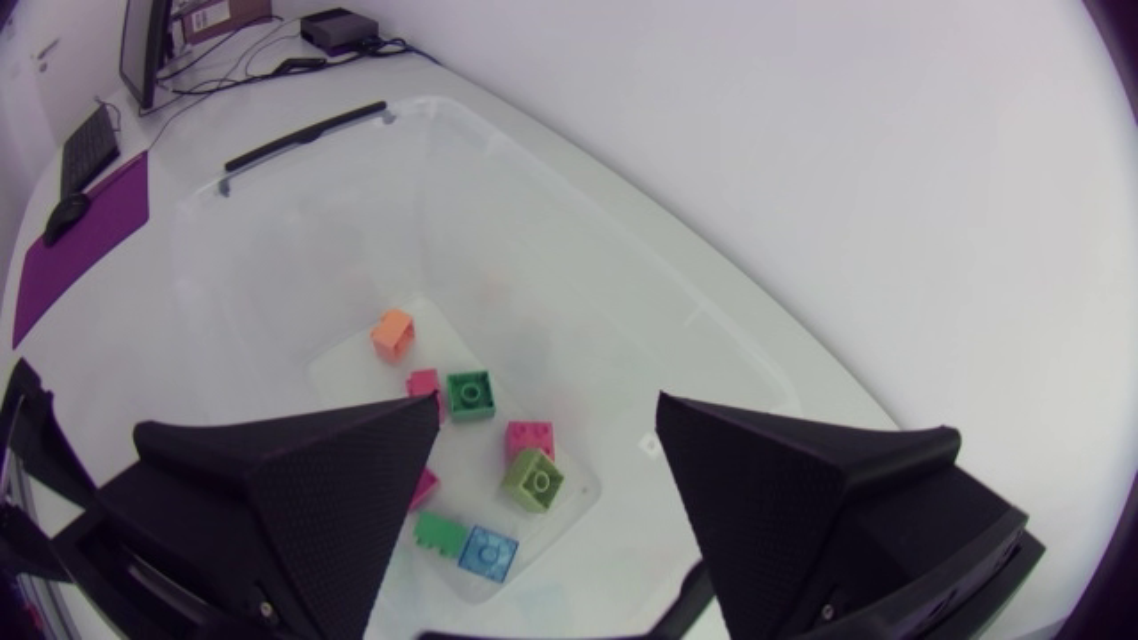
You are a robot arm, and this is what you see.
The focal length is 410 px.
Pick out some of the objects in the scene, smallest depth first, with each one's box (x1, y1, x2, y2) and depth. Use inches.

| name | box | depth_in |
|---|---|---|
| green toy block | [414, 510, 468, 558] | 8.2 |
| blue toy block | [459, 526, 519, 583] | 8.6 |
| pink toy block | [409, 468, 439, 512] | 9.3 |
| green toy block | [503, 448, 564, 512] | 9.6 |
| pink toy block | [405, 368, 445, 423] | 10.6 |
| clear plastic bin | [172, 98, 798, 638] | 10.6 |
| pink toy block | [505, 421, 555, 464] | 10.7 |
| orange toy block | [370, 309, 414, 363] | 11.3 |
| green toy block | [446, 372, 496, 421] | 11.4 |

